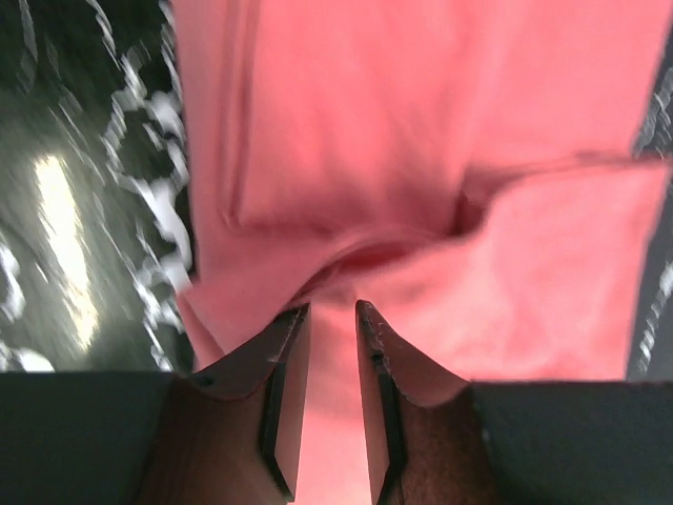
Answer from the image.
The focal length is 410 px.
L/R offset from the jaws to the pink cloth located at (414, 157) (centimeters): 3.1 right
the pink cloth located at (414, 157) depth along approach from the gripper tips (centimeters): 5.0
